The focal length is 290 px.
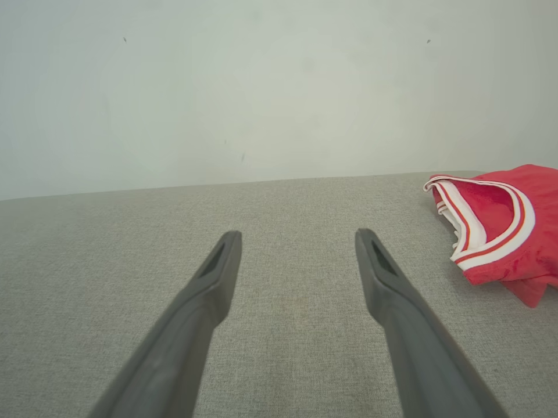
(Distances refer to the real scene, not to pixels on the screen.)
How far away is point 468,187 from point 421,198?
7.3cm

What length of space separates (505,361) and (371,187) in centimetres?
28.9

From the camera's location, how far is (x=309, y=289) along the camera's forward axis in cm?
24.1

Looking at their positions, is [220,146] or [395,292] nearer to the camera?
[395,292]

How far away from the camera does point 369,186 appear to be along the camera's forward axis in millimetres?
428

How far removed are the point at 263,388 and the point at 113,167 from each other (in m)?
0.667

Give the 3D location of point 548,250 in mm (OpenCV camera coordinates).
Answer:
(205, 31, 193)

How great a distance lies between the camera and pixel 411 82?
555mm

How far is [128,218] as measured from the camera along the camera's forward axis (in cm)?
39.8

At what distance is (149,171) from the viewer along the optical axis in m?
0.692

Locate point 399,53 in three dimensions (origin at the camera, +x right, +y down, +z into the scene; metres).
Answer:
(0.226, -0.295, 0.537)

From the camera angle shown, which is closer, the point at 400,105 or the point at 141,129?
the point at 400,105

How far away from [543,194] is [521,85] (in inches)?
17.53

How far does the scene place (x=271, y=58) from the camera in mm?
566

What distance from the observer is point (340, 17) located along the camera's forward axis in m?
0.525

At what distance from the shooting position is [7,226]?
425mm

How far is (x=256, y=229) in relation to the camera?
333mm

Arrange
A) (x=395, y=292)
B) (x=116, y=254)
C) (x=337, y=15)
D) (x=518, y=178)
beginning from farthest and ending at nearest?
(x=337, y=15) > (x=116, y=254) > (x=518, y=178) > (x=395, y=292)

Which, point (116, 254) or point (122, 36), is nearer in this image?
point (116, 254)

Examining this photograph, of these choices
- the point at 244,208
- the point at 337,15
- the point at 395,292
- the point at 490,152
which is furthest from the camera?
the point at 490,152

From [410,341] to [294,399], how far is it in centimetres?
14.0

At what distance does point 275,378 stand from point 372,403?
0.064 m

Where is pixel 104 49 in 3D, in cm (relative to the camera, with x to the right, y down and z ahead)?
(-33.1, -30.3, 59.1)
